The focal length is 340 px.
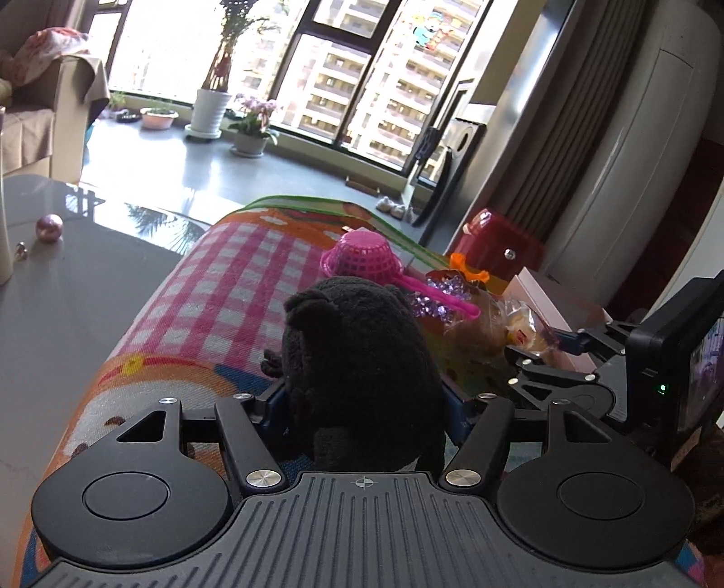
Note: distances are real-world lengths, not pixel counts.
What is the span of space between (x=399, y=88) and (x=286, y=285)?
288.0cm

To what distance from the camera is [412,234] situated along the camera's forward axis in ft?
6.15

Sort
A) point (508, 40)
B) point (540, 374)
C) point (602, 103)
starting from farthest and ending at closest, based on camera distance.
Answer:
point (508, 40), point (602, 103), point (540, 374)

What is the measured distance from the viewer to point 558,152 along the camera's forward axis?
101.0cm

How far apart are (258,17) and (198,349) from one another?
10.245ft

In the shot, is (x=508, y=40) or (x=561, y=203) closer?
(x=561, y=203)

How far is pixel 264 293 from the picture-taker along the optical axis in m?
0.26

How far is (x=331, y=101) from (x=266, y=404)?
3034mm

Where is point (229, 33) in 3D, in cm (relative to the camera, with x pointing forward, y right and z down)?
(189.1, -103.7, -206.2)

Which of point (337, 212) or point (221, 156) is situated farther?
point (221, 156)

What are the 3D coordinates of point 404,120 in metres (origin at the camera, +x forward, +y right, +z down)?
(2.675, 0.364, -1.558)

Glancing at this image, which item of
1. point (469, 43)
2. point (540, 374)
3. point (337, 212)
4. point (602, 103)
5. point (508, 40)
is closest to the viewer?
point (540, 374)

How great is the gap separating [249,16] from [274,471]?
3.10 meters

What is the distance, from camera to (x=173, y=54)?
215.4cm

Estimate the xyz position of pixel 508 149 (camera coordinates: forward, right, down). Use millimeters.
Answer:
(1041, 512, -527)

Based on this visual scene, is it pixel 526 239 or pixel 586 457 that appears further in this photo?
pixel 526 239

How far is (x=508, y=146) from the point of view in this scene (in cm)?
103.7

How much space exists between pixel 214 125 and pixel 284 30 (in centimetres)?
104.3

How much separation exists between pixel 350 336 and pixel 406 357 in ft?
0.06

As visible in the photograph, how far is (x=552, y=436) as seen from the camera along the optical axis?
0.234 feet

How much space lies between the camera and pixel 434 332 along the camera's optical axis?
31.1cm

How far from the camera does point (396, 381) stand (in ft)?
0.34

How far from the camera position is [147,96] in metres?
2.32
